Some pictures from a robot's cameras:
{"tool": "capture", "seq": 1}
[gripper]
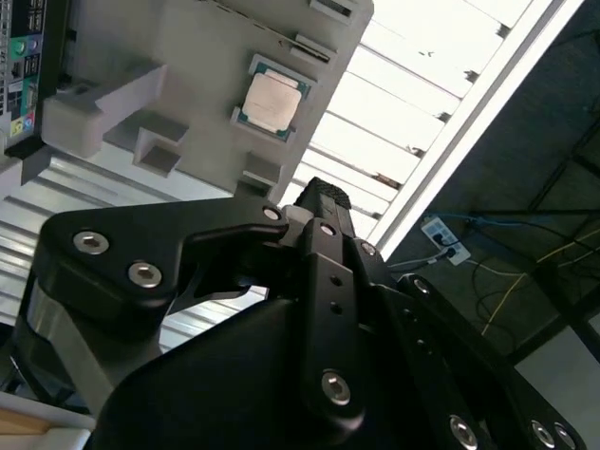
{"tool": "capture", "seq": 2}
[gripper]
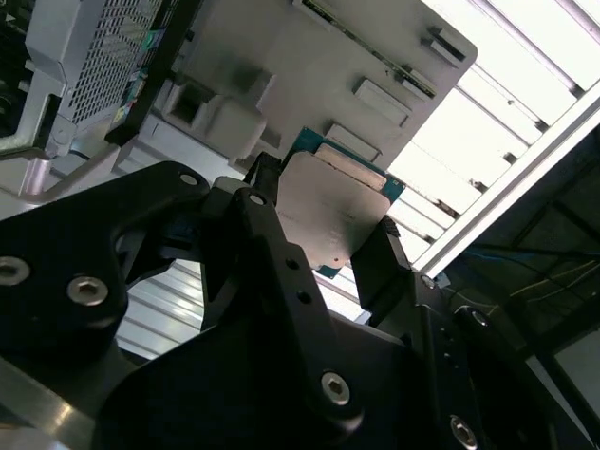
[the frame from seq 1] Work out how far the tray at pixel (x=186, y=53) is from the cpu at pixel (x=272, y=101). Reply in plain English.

Looks like 0.08m.

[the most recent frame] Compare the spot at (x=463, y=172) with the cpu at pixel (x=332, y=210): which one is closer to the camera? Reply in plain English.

Closer: the cpu at pixel (x=332, y=210)

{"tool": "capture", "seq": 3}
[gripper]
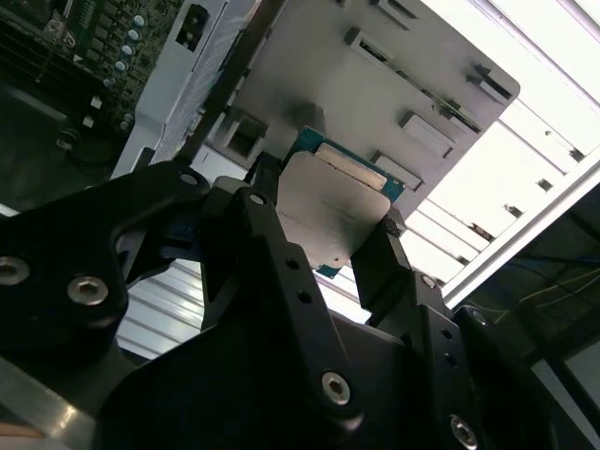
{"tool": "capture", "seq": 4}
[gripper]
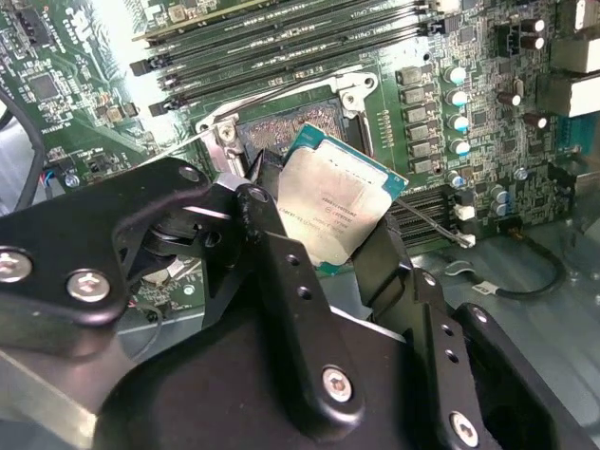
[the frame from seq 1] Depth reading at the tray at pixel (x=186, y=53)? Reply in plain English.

Its depth is about 0.32m.

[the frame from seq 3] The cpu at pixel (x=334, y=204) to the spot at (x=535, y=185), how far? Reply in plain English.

approx 0.35m

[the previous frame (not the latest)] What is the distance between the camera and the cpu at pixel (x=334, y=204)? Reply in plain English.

About 0.14m.

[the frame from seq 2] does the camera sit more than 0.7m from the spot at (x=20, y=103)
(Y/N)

N

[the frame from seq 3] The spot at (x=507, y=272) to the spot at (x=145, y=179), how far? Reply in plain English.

Roughly 1.58m.

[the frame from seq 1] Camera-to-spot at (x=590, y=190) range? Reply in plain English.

About 1.26m.

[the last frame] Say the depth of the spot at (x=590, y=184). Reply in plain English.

Its depth is about 0.21m.

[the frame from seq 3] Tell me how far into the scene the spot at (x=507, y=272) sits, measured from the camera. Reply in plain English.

Its depth is about 1.42m.

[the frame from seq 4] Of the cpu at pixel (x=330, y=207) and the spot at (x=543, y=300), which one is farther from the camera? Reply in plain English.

The spot at (x=543, y=300) is further away.

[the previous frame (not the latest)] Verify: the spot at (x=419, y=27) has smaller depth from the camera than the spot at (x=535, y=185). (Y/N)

Y

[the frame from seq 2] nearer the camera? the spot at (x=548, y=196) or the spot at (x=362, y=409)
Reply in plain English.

The spot at (x=362, y=409), I think.

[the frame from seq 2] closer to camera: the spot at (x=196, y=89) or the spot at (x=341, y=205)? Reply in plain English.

That's the spot at (x=341, y=205).

